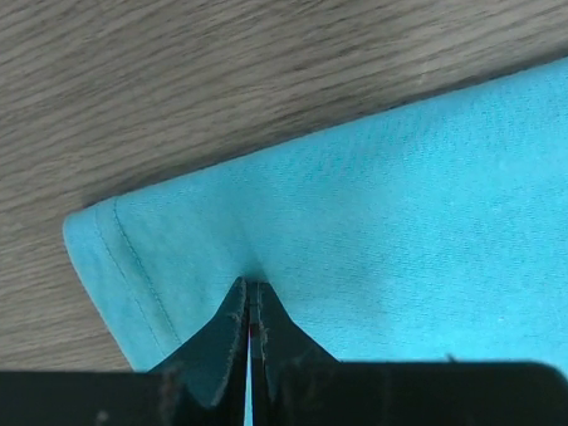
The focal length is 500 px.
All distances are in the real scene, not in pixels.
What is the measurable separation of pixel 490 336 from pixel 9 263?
0.515 feet

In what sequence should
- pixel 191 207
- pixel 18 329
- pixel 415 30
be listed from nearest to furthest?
pixel 415 30, pixel 191 207, pixel 18 329

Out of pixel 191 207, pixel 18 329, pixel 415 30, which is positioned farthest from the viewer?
pixel 18 329

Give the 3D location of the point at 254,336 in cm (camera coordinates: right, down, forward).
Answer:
(-0.6, 2.5, 10.1)

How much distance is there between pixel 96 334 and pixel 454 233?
0.125 m

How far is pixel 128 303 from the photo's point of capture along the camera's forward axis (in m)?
0.160

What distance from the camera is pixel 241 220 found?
5.57 inches

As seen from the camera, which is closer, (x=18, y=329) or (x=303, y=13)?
(x=303, y=13)

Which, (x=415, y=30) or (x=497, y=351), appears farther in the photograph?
(x=497, y=351)

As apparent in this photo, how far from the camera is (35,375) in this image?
0.033m

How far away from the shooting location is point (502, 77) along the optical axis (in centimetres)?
11.8

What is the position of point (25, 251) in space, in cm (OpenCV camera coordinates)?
(-8.7, 1.3, 16.2)

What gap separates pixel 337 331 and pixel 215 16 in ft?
0.314

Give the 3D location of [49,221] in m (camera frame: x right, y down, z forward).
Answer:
(-0.075, 0.003, 0.155)

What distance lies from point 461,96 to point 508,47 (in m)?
0.014

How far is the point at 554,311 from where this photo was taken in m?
0.137

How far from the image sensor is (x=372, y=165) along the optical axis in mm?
129

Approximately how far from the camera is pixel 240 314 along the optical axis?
112 mm

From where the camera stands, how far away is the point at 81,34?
0.423 ft

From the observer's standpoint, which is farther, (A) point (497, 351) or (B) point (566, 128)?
(A) point (497, 351)

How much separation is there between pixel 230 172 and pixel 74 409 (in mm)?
107

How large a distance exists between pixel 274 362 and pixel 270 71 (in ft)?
0.243

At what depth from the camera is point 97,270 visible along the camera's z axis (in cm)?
15.6
